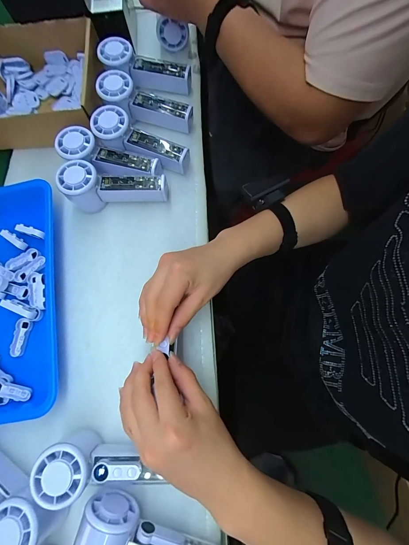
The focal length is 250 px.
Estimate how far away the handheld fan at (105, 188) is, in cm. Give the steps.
Edge pixels: (55, 180), (167, 201)
True size ≈ 17.1 cm
Size in the image = √((167 - 55)² + (201 - 180)²) = 114 px
Distance = focal length · true size / size in the image = 250 · 17.1 / 114 = 37.5 cm
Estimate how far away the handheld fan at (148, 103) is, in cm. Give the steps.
Edge pixels: (96, 80), (191, 128)
True size ≈ 17.7 cm
Size in the image = √((191 - 96)² + (128 - 80)²) = 106 px
Distance = focal length · true size / size in the image = 250 · 17.7 / 106 = 41.7 cm
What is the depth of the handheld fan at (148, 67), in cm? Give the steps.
Edge pixels: (96, 48), (190, 87)
True size ≈ 17.4 cm
Size in the image = √((190 - 96)² + (87 - 48)²) = 102 px
Distance = focal length · true size / size in the image = 250 · 17.4 / 102 = 42.6 cm
